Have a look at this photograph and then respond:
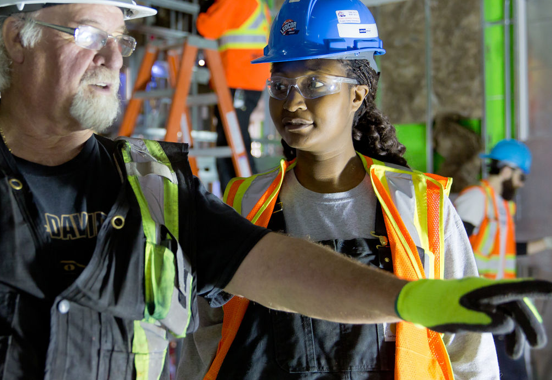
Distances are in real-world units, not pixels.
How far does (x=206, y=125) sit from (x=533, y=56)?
402 centimetres

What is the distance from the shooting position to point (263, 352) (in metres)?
1.74

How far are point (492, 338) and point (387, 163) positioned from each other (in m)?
0.64

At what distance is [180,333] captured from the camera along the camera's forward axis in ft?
4.79

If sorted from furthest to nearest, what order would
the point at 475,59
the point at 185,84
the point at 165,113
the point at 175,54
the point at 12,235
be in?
1. the point at 475,59
2. the point at 165,113
3. the point at 175,54
4. the point at 185,84
5. the point at 12,235

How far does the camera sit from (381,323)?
1748mm

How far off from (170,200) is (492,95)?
6896 mm

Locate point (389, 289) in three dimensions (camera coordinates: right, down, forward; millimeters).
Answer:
(231, 205, 1238)

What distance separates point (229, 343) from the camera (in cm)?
178

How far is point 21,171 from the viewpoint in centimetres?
142

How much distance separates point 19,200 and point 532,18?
7.32 meters

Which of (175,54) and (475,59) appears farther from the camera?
(475,59)

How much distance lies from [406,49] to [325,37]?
6416mm

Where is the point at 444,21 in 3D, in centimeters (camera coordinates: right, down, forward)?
(219, -220, 786)

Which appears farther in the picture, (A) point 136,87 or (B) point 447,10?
(B) point 447,10

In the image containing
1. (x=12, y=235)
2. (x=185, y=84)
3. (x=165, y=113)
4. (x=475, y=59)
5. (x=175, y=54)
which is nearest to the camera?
(x=12, y=235)

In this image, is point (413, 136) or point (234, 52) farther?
point (413, 136)

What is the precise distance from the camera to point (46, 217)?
138 centimetres

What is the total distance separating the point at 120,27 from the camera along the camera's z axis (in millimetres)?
1588

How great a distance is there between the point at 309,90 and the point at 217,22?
9.47ft

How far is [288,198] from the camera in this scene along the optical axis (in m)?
1.98

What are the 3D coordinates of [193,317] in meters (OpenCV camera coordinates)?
(-0.21, 0.32, 1.51)

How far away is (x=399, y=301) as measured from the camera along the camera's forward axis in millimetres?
1189
